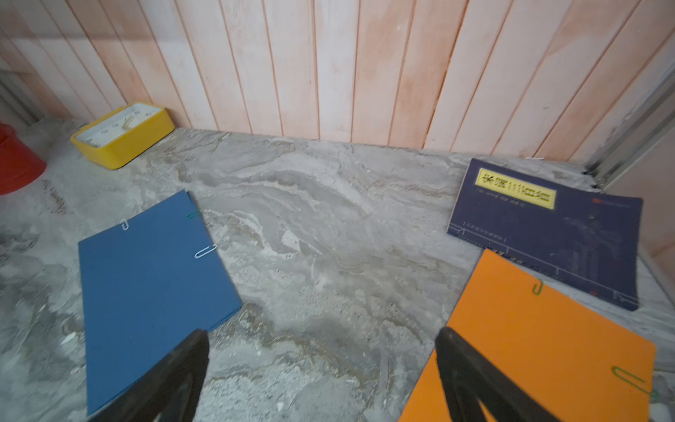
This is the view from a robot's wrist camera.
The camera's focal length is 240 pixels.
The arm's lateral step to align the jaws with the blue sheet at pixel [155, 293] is 20.6 cm to the left.
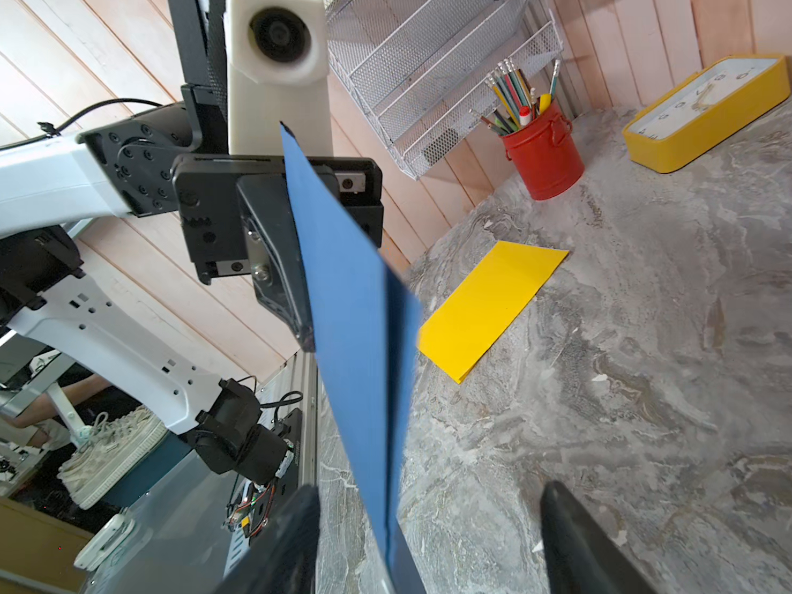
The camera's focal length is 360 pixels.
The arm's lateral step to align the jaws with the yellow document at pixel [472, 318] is 5.1 cm to the right.
